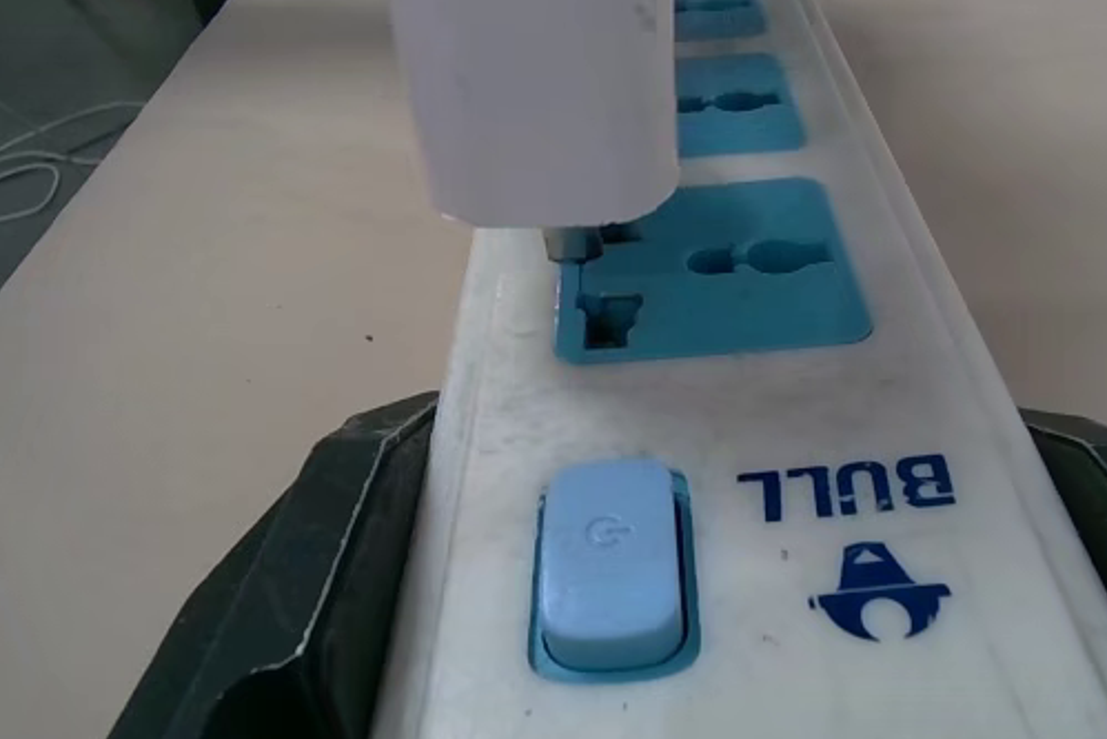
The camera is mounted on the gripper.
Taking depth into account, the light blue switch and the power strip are 1.7 centimeters apart.
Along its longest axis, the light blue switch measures 1.7 centimeters.
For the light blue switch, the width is 1.1 centimeters.
